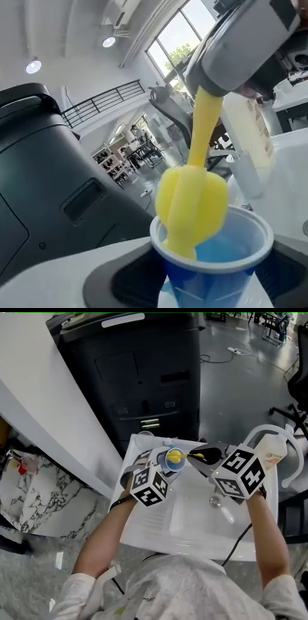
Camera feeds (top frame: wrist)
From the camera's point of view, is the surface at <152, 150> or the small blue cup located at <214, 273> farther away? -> The surface at <152, 150> is farther.
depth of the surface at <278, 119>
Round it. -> The camera is 27 inches from the surface at <278, 119>.
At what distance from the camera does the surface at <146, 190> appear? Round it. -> Somewhere near 113 inches.
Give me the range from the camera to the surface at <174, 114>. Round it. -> I'd estimate 55 inches.
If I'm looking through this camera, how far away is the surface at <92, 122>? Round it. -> Its depth is about 213 inches.
